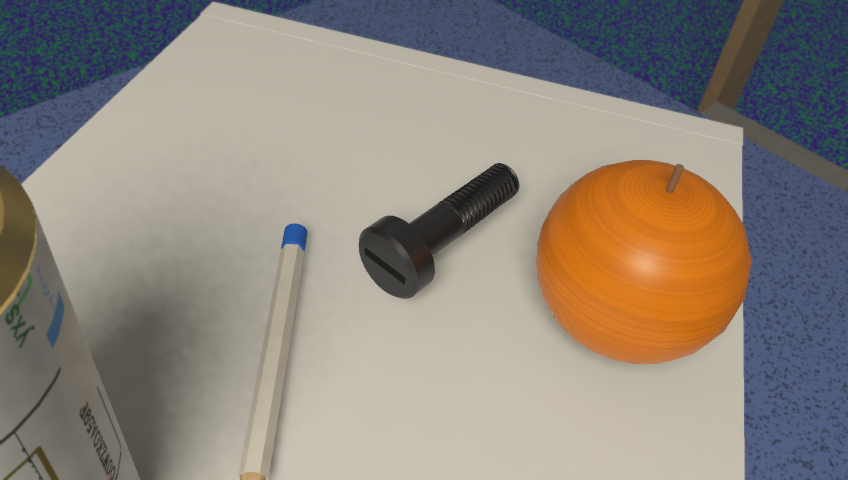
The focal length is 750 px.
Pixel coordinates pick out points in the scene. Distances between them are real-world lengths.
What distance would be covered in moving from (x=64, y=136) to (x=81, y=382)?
0.748 meters

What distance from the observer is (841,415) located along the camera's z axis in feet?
2.129

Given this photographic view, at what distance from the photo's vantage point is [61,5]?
2.419 metres

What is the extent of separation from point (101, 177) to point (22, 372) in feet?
0.662

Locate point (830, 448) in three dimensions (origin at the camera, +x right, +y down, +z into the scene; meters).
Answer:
(0.338, 0.173, 0.625)

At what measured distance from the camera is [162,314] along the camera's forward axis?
0.269 meters

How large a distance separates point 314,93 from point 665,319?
21.3cm

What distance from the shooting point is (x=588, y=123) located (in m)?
0.373

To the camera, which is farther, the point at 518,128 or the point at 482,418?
the point at 518,128

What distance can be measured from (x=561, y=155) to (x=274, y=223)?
13.8 centimetres

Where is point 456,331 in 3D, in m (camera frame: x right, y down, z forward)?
(0.012, 0.033, 0.275)

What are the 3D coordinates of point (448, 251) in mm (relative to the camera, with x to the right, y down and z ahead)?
(10, 5, 303)

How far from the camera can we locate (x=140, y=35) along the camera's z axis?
2338 mm

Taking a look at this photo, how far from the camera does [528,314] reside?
284 mm

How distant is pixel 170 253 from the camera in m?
0.289

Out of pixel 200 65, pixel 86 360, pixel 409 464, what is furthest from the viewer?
pixel 200 65

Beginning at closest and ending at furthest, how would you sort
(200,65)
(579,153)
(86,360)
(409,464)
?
(86,360) < (409,464) < (579,153) < (200,65)

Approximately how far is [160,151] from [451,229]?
0.455ft

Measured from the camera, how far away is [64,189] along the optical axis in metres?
0.309

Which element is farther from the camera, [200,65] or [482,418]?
[200,65]

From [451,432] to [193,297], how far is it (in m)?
0.107

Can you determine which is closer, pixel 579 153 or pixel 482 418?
pixel 482 418

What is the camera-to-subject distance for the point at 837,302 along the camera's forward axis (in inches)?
29.24
